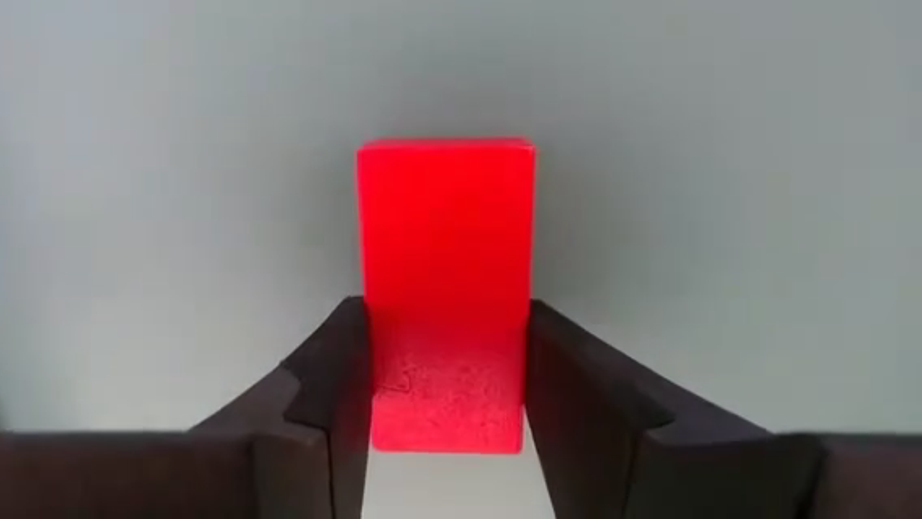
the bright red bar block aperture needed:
28 millimeters
